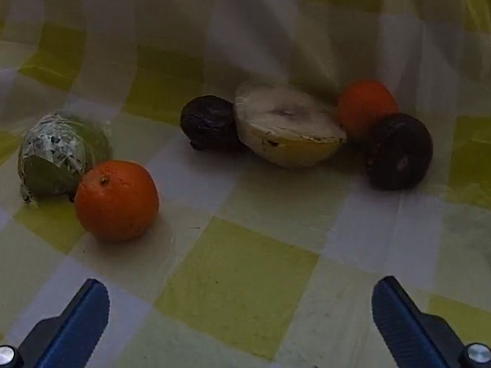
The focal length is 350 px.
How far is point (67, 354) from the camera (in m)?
0.077
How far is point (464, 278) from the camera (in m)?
0.140
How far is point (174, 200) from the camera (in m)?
0.185
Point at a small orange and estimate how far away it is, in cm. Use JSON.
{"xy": [116, 202], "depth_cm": 14.9}
